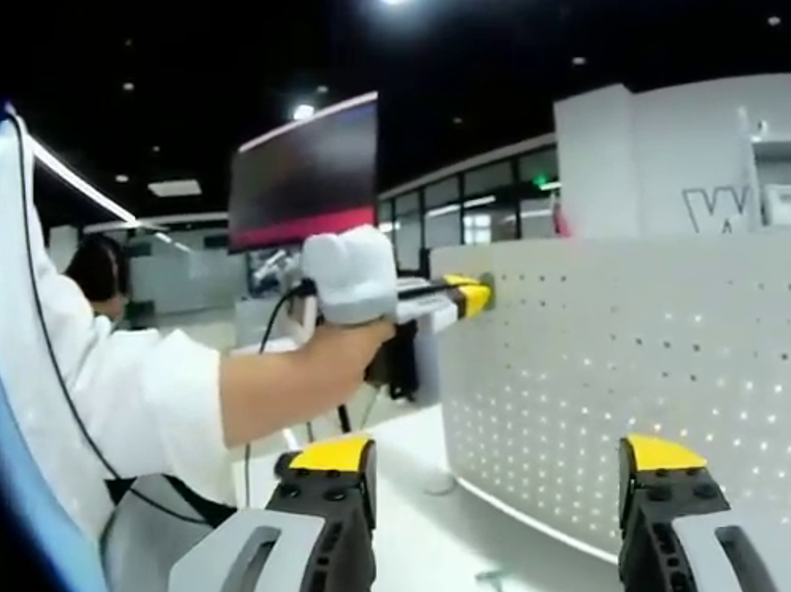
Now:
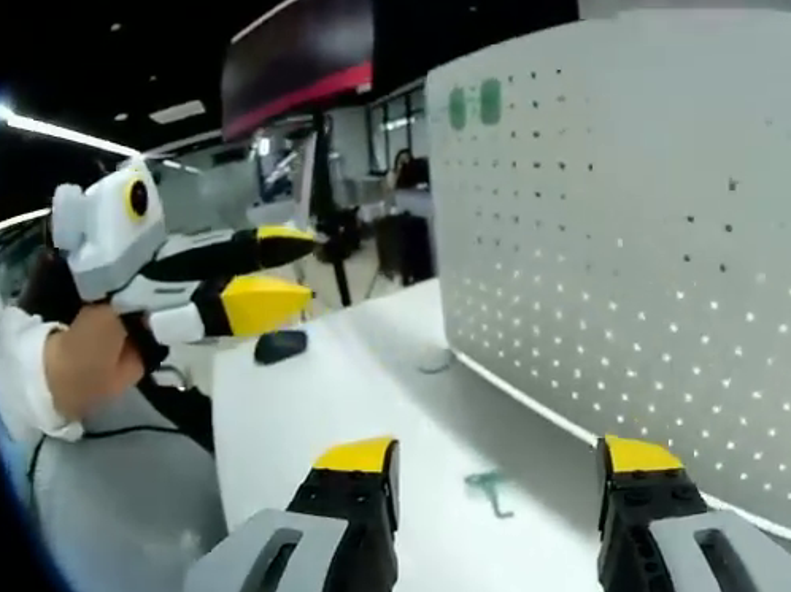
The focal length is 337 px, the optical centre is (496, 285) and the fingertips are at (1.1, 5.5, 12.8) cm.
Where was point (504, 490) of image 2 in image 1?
[507, 583]
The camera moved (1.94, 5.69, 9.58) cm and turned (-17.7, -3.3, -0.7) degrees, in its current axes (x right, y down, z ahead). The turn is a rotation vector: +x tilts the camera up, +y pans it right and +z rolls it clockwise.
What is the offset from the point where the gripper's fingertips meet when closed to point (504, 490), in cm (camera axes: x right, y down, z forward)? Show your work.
In image 1: (507, 583)
Lens distortion: too large to triangulate
Depth ~ 25.7 cm
Right of the camera ~ 0.6 cm
Down from the camera ~ 18.1 cm
From the fingertips = (right, down, depth) - fingertips = (0.6, 18.1, 25.7) - (1.1, 5.5, 12.8) = (-0.5, 12.6, 12.9) cm
If I closed now, would that point be between the fingertips? no
